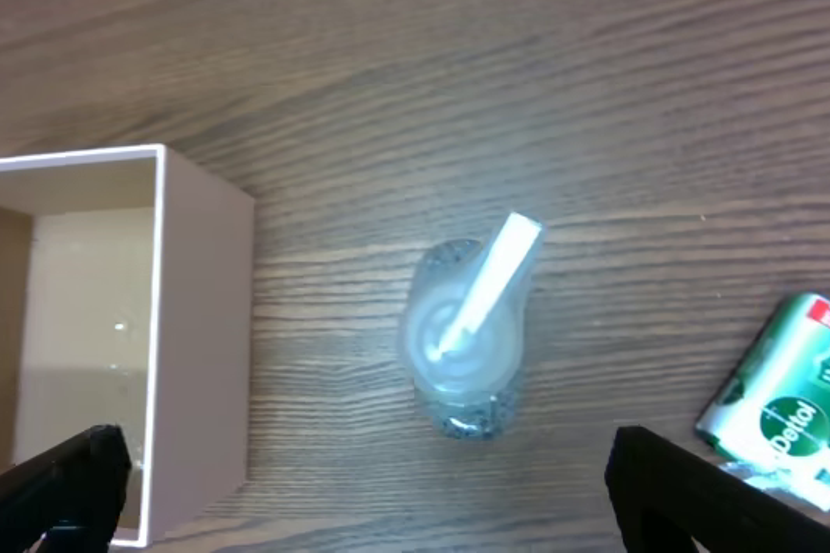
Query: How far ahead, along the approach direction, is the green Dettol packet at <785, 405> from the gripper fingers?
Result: 11.7cm
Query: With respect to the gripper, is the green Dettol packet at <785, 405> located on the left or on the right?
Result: right
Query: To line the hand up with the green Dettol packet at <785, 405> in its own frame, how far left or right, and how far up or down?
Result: right: 19.9cm and down: 8.4cm
